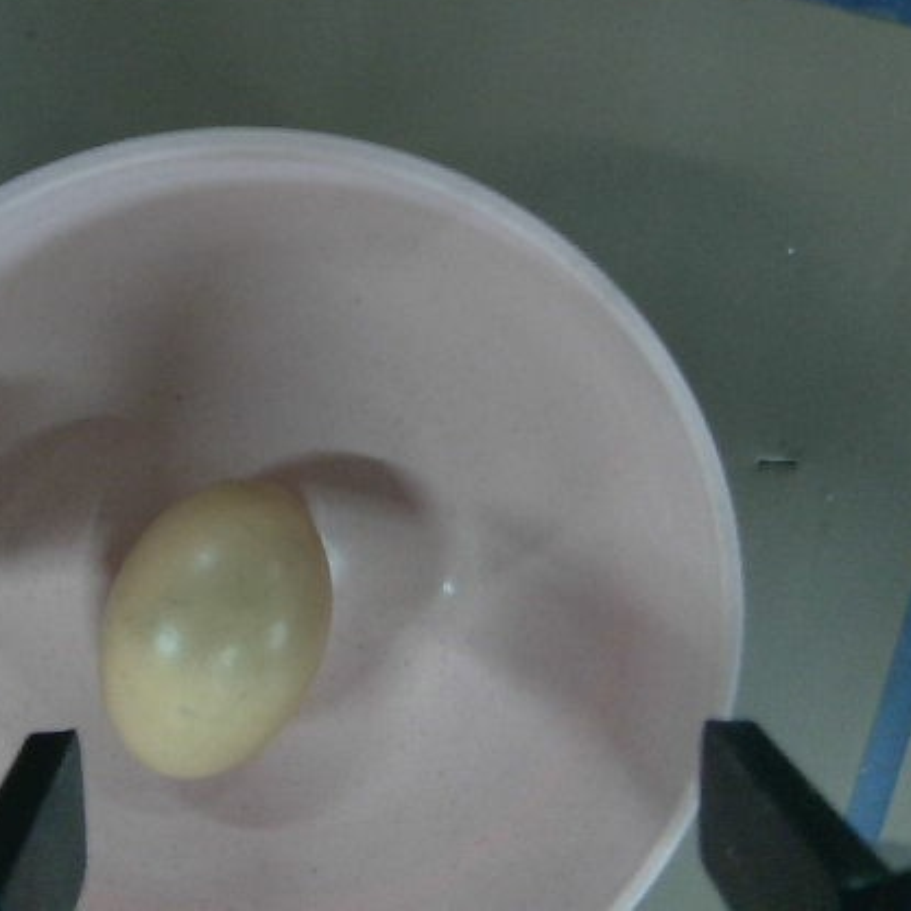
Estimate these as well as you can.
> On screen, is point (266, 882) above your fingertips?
No.
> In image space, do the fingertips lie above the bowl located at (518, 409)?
No.
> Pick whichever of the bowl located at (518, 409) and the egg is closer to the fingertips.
The nearer one: the egg.
